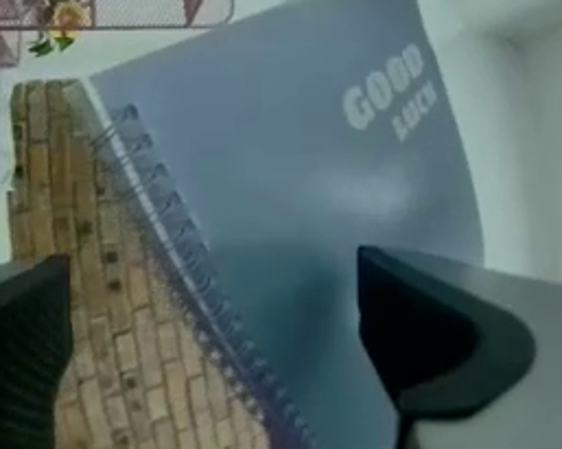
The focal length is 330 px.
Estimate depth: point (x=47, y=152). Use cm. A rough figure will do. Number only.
69
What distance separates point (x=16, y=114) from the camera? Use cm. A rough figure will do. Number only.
63
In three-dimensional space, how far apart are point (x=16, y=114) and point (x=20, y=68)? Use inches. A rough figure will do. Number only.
5
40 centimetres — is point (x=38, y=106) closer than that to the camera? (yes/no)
No.
